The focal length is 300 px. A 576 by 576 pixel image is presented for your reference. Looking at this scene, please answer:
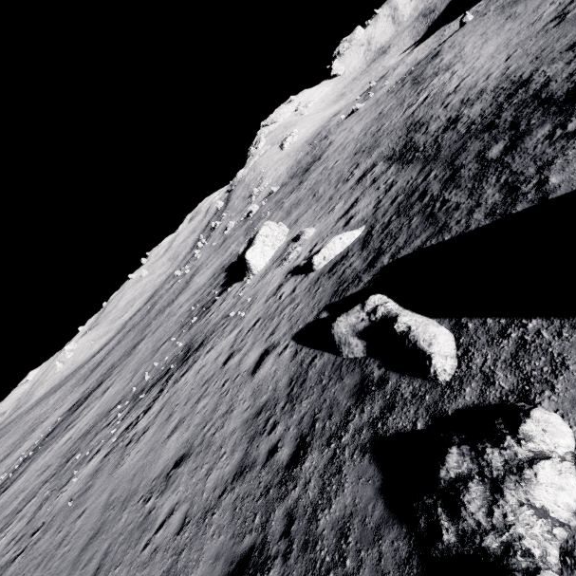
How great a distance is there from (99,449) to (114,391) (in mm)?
10298

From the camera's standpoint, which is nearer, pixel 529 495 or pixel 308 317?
pixel 529 495

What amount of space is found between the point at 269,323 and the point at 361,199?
10.2 metres

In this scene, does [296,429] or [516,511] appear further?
[296,429]

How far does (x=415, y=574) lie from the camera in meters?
3.98

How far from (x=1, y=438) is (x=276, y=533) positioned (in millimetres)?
73860

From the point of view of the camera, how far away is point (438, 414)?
5338mm

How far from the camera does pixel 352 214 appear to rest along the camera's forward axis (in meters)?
18.1

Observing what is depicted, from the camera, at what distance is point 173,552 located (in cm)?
768

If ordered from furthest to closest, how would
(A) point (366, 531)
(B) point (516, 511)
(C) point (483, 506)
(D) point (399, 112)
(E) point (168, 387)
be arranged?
(D) point (399, 112) > (E) point (168, 387) > (A) point (366, 531) > (C) point (483, 506) > (B) point (516, 511)

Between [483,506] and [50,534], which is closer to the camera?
[483,506]

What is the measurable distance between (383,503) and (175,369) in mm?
17208

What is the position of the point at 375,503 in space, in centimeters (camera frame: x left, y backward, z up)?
(-143, -502, -355)

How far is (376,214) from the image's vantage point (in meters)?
15.3

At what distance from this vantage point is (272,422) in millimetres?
8806

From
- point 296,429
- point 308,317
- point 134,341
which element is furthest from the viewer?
point 134,341

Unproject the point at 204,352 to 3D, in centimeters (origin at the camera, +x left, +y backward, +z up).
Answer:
(500, -1801, -385)

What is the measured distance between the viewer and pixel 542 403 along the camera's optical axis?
14.3ft

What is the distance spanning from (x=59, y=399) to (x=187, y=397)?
48.7 m

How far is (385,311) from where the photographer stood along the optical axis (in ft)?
26.4

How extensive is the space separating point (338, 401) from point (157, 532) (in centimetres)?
668

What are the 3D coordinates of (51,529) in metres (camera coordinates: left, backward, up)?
(11.07, -13.98, -11.28)

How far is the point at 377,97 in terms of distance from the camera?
5666 centimetres
